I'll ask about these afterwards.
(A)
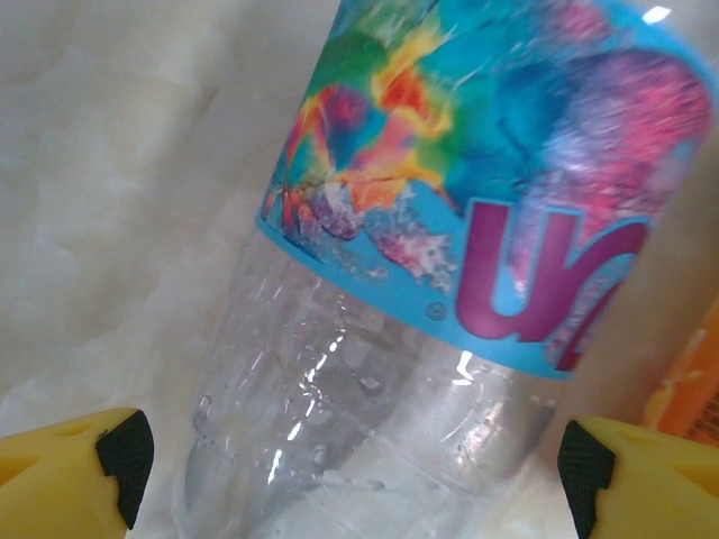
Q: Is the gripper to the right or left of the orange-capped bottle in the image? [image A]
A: left
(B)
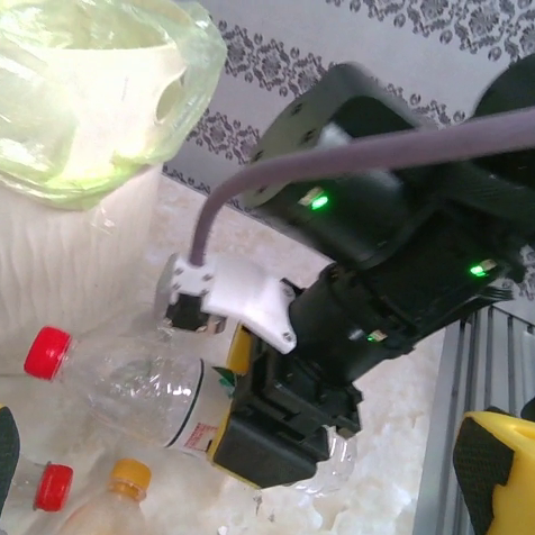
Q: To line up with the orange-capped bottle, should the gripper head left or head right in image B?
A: left
